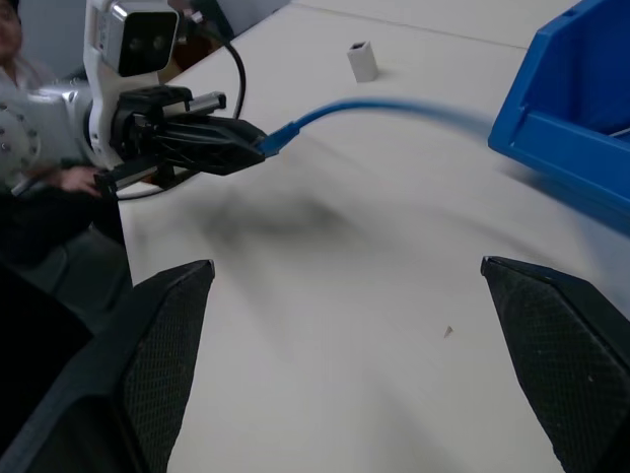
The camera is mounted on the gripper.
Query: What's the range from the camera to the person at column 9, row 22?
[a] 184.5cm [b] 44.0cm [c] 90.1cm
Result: c
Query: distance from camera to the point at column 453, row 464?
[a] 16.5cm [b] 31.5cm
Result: a
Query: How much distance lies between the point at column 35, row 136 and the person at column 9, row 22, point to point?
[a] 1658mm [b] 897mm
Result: b
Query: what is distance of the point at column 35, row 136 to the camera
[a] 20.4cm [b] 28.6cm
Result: b
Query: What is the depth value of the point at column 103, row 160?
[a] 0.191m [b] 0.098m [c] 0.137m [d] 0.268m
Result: d
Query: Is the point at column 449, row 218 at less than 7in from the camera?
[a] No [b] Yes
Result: a
